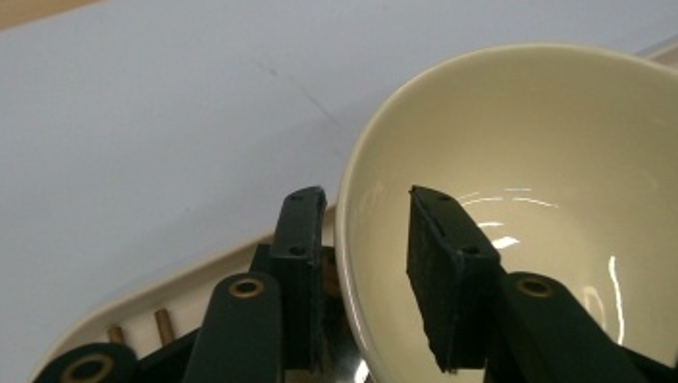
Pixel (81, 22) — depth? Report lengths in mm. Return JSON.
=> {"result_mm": 218}
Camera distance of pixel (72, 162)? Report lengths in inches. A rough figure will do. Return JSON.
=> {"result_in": 7}
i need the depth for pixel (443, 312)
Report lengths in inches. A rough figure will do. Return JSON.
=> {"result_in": 3}
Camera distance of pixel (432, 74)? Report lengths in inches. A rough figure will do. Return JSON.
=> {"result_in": 4}
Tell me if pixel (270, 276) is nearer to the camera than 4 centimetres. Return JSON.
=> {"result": false}
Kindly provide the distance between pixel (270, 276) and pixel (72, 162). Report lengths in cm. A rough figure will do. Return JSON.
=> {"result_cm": 15}
